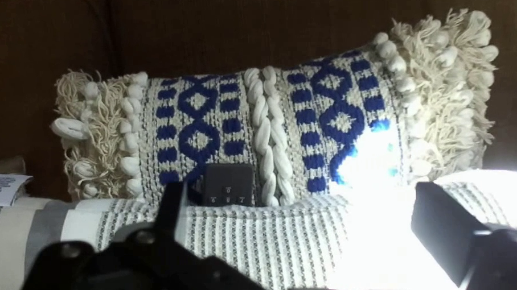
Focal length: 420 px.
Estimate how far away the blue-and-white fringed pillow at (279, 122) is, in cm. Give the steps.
Real size ≈ 43.8 cm
Edges: (65, 156), (488, 89)
Size in pixels = √((488 − 65)² + (156 − 89)²) = 428 px
Distance = focal length × real size ÷ size in pixels = 420 × 43.8 ÷ 428 = 43.0 cm
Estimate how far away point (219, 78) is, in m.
0.43
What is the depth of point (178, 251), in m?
0.11
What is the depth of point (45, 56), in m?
0.50
